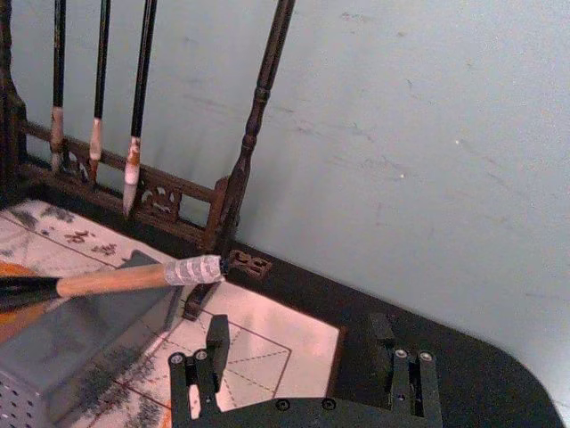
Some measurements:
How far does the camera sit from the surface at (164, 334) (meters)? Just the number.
0.300
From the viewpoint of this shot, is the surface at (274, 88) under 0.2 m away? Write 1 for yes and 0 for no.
0
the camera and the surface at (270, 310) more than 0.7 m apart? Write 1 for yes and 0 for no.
0
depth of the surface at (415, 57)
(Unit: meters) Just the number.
0.343
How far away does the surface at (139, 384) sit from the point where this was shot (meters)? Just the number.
0.255
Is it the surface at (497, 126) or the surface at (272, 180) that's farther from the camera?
surface at (272, 180)
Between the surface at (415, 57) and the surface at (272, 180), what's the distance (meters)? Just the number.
0.202
